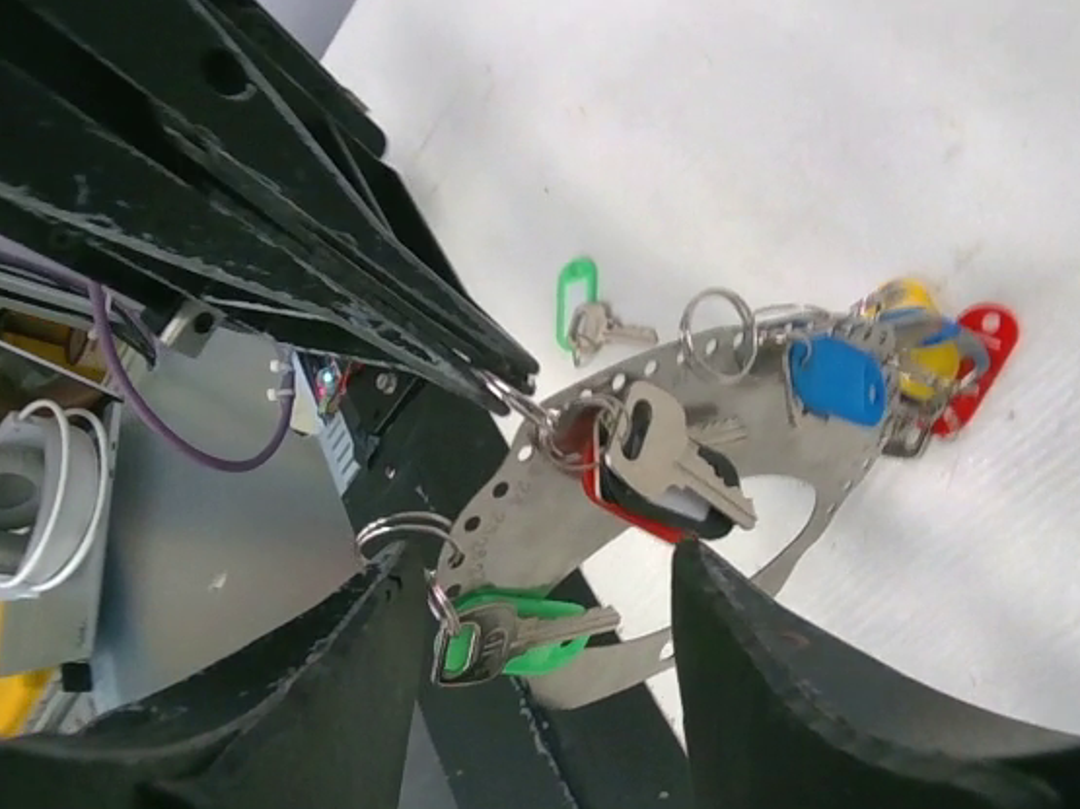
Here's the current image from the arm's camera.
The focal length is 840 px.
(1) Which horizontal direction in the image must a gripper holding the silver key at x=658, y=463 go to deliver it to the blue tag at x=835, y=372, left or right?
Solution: right
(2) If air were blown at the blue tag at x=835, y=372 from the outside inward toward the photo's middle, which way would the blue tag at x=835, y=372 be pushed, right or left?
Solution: left
